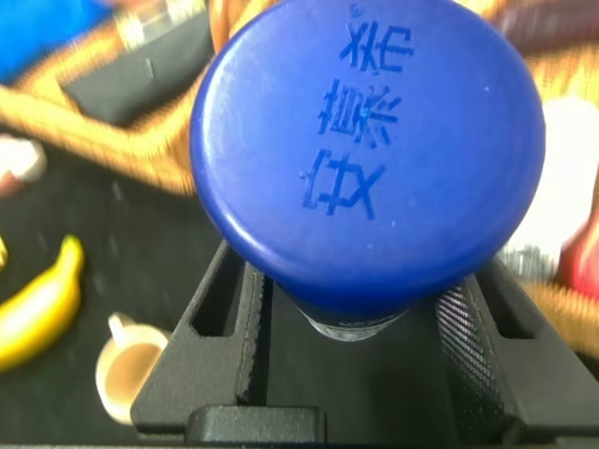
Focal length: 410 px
Measured point to point, the cap at pixel x=368, y=149 and the spot at pixel x=136, y=210 are 35.1 cm apart.
Measured point to point, the spot at pixel x=45, y=303 and the spot at pixel x=276, y=403 are 20.2 cm apart.
Measured point to point, the spot at pixel x=413, y=33 and the spot at pixel x=142, y=198 are 35.2 cm apart.
Measured point to point, the spot at pixel x=19, y=66 and the spot at pixel x=567, y=175 are 54.3 cm apart.
Along the camera's viewing axis, the cap at pixel x=368, y=149 is 6.7 cm out.
Of the spot at pixel x=276, y=403 and the spot at pixel x=413, y=33, the shallower in depth is the spot at pixel x=413, y=33.
As for the spot at pixel x=142, y=198 and the spot at pixel x=19, y=66, the farther away is the spot at pixel x=19, y=66.
